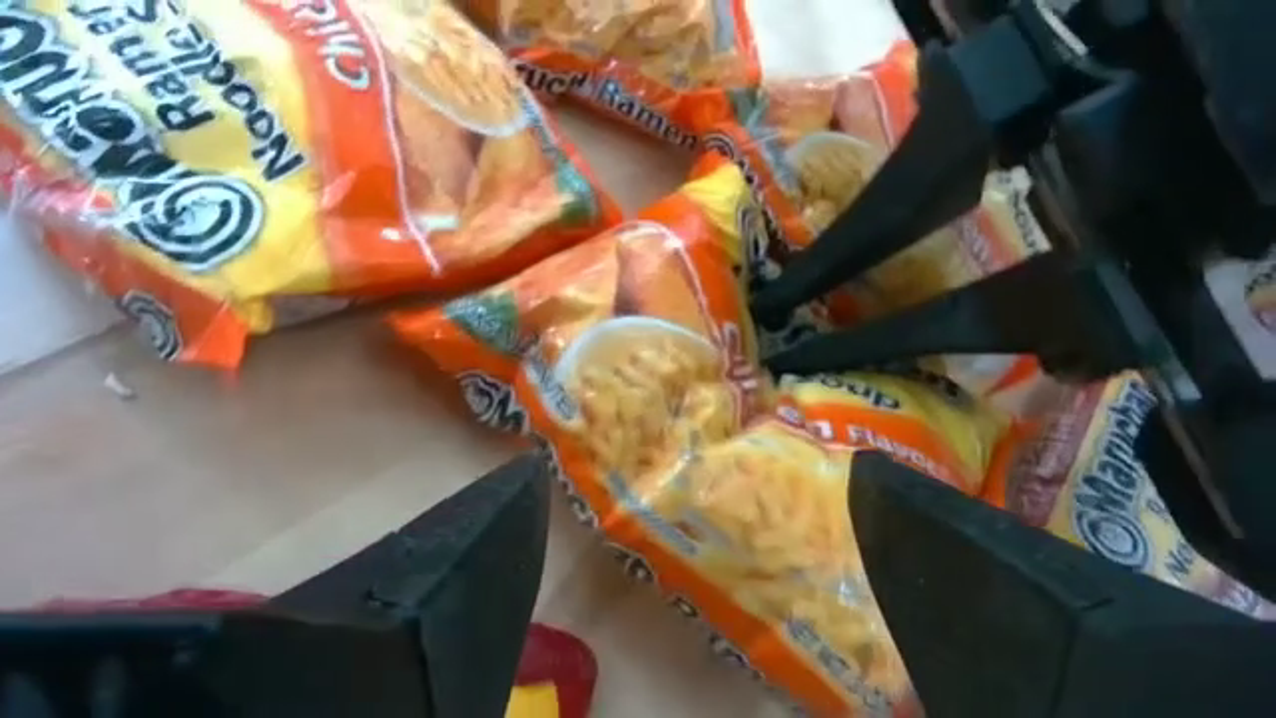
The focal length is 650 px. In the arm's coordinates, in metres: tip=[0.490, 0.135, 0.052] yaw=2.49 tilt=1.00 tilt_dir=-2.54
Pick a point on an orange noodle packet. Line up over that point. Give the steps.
Orange noodle packet: at (678, 431)
Going straight down, the gripper lands at: (627, 532)
Gap right in the image ≈ 0.008 m
Gap up in the image ≈ 0.020 m
Image right, in the arm's axes = (cos(yaw), sin(yaw)) = (cos(2.49), sin(2.49)) = (-0.795, 0.606)
Image up, in the arm's axes = (-sin(yaw), cos(yaw)) = (-0.606, -0.795)
Move = gap right × image right + gap up × image up = 0.008 × (-0.795, 0.606) + 0.020 × (-0.606, -0.795) = (-0.018, -0.011) m
Target = tip + move = (0.490, 0.135) + (-0.018, -0.011) = (0.472, 0.124) m
Length of the move = √((-0.018)² + (-0.011)²) = 0.021 m
Lined up before the move (within 0.02 m)? 0.021 ≥ 0.02, so no
